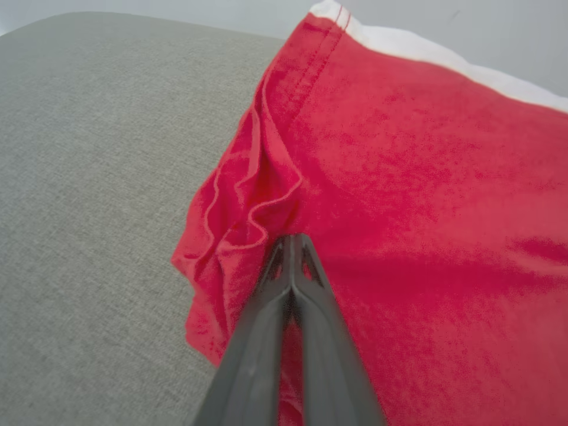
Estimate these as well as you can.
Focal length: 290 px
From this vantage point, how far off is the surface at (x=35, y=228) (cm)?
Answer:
16.1 centimeters
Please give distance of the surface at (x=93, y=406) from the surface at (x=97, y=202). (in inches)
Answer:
4.0 inches
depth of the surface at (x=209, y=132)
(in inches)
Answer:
7.5 inches
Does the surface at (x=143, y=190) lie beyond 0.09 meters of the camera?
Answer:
yep
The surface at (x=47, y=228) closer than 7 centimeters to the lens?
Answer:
nope
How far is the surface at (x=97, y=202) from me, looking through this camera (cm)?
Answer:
16.5 centimeters
